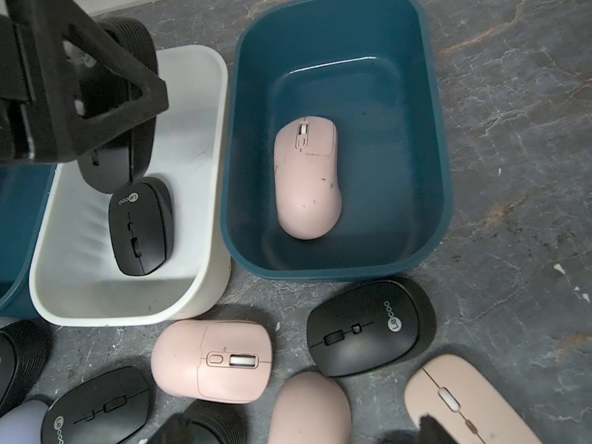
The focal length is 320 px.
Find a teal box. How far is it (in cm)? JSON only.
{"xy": [434, 108], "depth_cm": 23.2}
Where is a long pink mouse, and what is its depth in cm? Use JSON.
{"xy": [303, 437], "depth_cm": 21.8}
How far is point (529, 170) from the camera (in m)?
0.271
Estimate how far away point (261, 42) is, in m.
0.307
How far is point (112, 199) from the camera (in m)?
0.313
